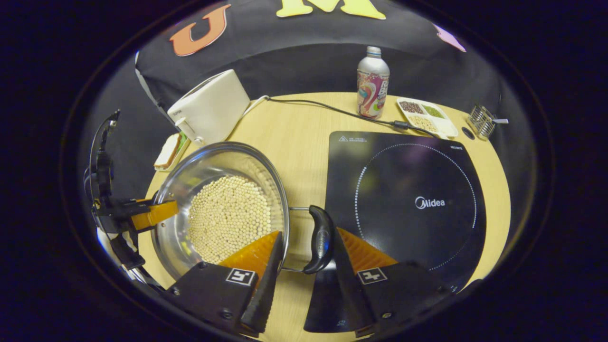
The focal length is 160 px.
(1) In terms of distance to the camera, which is greater: the point at (347,154) or the point at (306,120)?
Solution: the point at (306,120)
(2) How far does the camera sit from the point at (295,158), in centimeters?
Solution: 28 cm
(3) 9.6 cm — is the point at (221,152) closer than that to the camera? (Y/N)
Solution: N
(4) Which is nearest the camera out of the point at (242,178) and the point at (255,99)?
Solution: the point at (242,178)
(5) distance camera the point at (334,166)
[centimeters]
Solution: 21 cm
